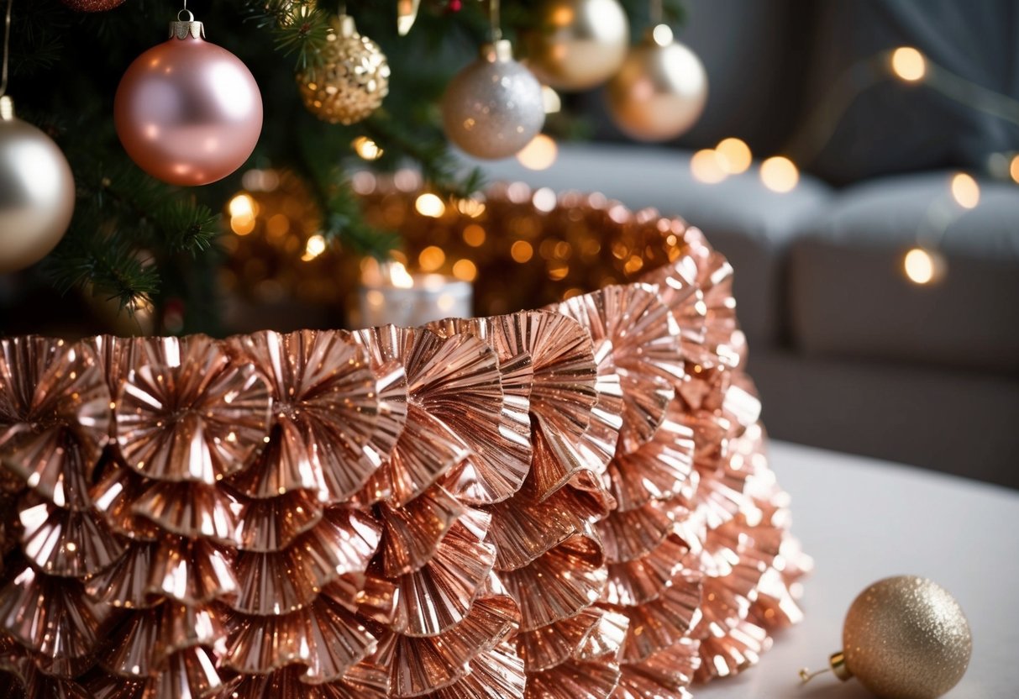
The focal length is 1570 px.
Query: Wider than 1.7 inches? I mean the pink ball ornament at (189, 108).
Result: Yes.
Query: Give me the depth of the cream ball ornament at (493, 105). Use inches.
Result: About 35.1 inches.
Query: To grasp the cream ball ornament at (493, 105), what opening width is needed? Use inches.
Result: About 2.3 inches.
